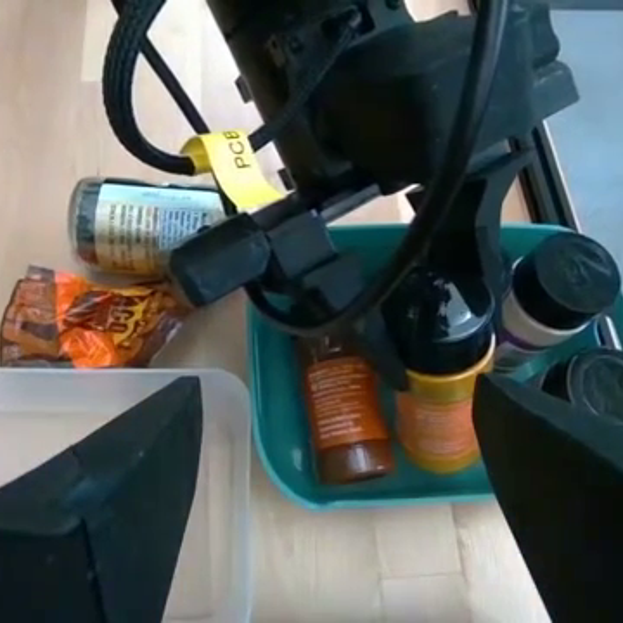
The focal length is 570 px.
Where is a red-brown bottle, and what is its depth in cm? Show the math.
Location: (345, 416)
Opposite edges: (309, 415), (378, 401)
Apparent span = √((378 − 309)² + (415 − 401)²) = 70 px
Real span ≈ 3.9 cm
Depth = focal length × real span / apparent span = 570 × 3.9 / 70 = 31.8 cm
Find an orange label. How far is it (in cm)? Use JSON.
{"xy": [445, 397], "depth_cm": 24.9}
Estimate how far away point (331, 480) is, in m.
0.298
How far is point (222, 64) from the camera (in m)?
0.460
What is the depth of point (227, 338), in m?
0.366
